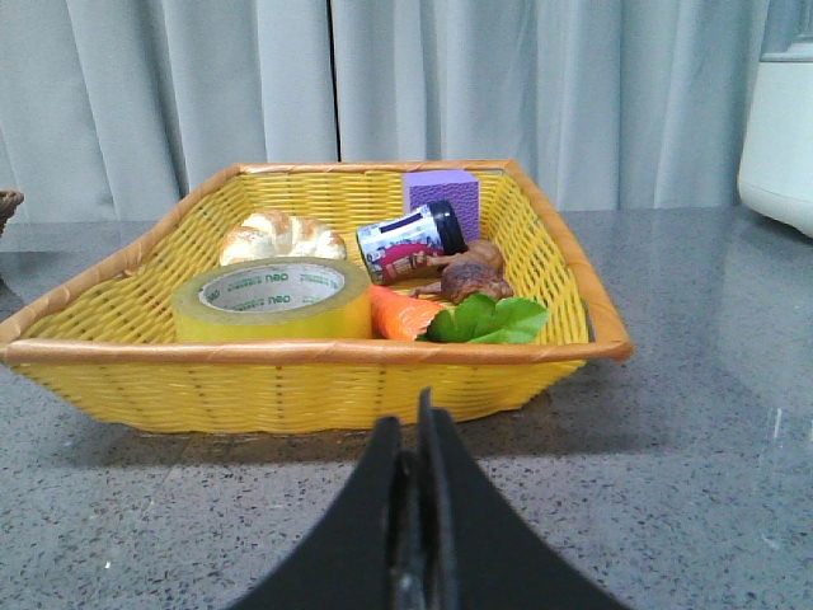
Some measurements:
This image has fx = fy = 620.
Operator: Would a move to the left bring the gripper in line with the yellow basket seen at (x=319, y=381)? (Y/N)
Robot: Y
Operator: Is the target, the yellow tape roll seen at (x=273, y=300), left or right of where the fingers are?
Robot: Left
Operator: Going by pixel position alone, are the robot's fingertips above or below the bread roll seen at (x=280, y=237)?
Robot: Below
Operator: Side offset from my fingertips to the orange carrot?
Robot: 0.3cm left
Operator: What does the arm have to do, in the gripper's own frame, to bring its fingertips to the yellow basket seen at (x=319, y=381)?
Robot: 4.2cm left; 6.9cm down; 15.5cm forward
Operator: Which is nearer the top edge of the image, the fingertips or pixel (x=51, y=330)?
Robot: Pixel (x=51, y=330)
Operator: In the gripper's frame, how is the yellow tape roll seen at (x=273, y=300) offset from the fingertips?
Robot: 8.7cm left; 7.5cm down; 27.3cm forward
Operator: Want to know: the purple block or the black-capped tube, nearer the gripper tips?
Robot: The black-capped tube
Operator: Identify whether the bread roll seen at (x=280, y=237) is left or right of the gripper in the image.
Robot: Left
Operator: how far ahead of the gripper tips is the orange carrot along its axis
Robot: 22.6cm
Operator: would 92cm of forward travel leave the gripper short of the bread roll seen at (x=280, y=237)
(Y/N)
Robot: N
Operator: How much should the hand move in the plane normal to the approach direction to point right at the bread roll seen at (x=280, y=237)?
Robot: 10.3cm left; 6.3cm down
